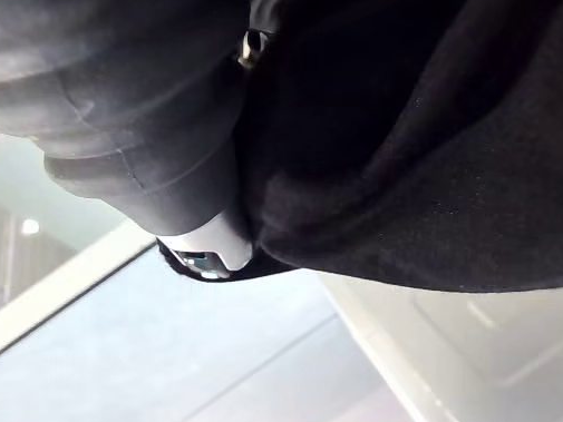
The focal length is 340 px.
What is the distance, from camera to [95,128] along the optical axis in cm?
6.0

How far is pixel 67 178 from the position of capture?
6.8 cm

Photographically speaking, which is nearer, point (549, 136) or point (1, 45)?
point (1, 45)

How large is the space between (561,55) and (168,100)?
0.09 meters

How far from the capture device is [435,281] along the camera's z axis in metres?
0.09

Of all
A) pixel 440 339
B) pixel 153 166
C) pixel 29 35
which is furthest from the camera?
pixel 440 339

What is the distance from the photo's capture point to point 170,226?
0.08m

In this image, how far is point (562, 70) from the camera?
80mm

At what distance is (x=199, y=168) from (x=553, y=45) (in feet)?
0.27

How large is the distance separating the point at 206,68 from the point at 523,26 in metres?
0.07

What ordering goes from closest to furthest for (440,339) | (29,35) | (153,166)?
(29,35), (153,166), (440,339)

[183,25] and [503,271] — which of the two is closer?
[183,25]

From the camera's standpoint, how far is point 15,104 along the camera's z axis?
5.6 centimetres

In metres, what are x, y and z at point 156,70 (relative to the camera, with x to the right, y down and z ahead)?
(-0.022, -0.025, 0.058)

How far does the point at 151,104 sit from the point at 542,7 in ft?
0.28

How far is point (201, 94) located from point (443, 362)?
0.42 m

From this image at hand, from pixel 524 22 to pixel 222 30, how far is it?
2.72 inches

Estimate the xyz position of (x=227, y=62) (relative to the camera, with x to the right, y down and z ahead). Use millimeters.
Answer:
(-12, -32, 73)

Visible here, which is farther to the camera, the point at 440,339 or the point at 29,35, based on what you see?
the point at 440,339

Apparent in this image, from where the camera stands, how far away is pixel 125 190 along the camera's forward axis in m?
0.07

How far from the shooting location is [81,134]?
0.201 feet

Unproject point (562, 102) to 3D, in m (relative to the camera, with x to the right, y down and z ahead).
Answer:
(0.063, -0.024, 0.083)

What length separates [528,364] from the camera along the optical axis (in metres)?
0.37
